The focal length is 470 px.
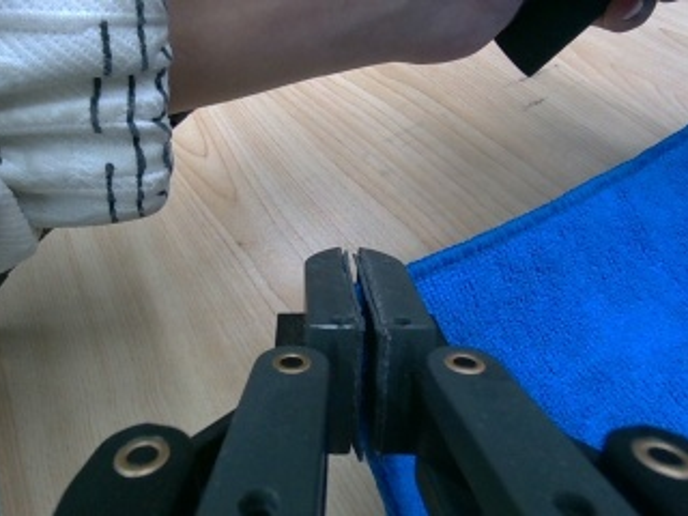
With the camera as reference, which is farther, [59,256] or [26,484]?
[59,256]

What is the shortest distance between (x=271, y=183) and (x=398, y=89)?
0.342ft

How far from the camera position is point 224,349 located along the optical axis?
0.180 meters

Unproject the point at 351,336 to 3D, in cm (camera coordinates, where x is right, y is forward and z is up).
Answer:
(0.1, 7.6, -1.3)

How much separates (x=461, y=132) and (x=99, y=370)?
209mm

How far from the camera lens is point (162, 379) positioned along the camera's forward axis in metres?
0.173

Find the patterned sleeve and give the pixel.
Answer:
(16,119)

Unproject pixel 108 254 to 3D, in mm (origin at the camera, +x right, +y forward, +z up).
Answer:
(-110, 210, 2)

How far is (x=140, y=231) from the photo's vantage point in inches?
8.59

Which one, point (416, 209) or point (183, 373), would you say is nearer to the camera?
point (183, 373)

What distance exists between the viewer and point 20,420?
16.3 cm

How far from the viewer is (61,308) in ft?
0.631

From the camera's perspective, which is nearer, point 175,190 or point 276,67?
point 276,67

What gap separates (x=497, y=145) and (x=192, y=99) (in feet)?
0.549

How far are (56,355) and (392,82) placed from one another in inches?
9.09

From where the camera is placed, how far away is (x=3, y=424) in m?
0.162

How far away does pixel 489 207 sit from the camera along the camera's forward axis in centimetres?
22.1

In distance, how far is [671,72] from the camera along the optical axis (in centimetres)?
28.2
